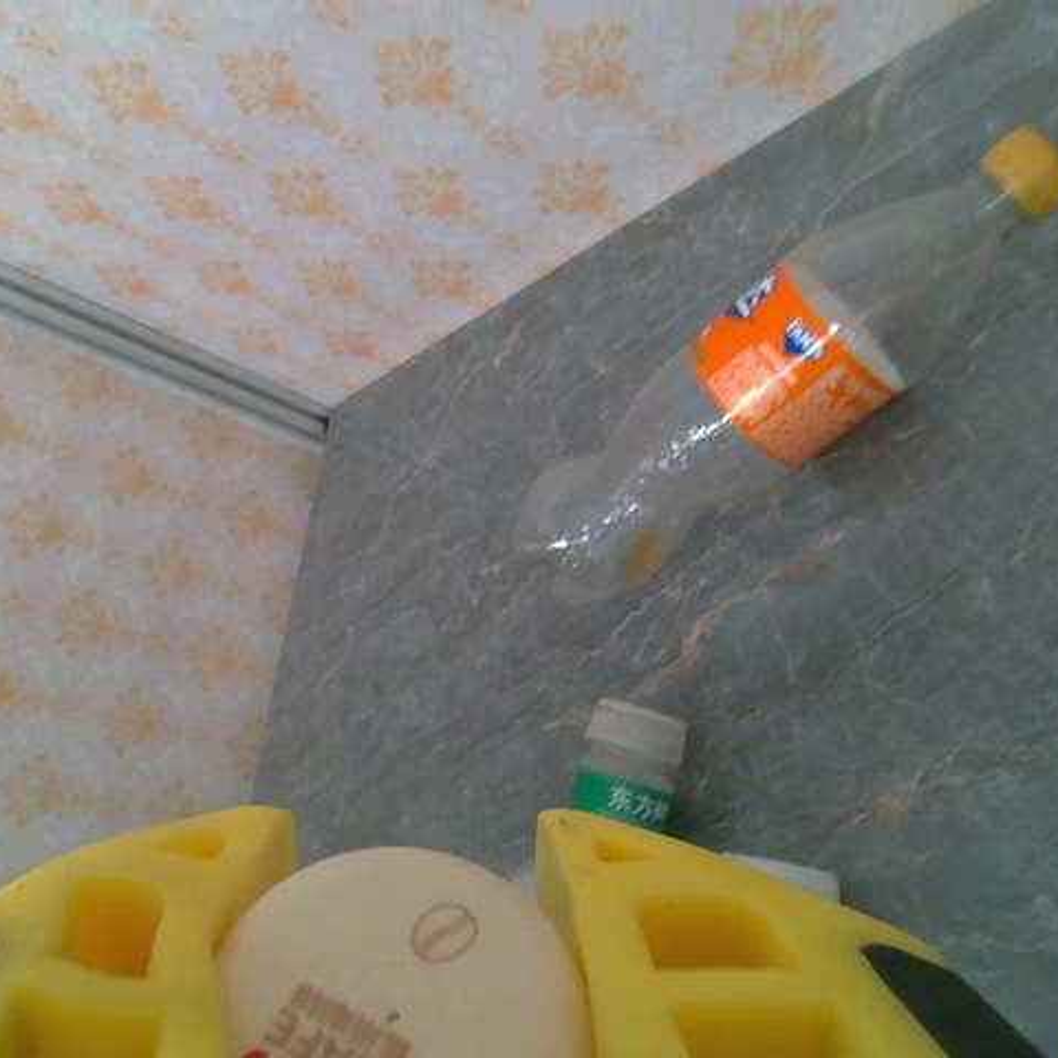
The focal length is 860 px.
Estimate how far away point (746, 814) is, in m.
0.345
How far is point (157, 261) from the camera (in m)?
0.701
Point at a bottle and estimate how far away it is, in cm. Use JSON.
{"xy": [867, 303], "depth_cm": 30.8}
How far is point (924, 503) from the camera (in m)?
0.326
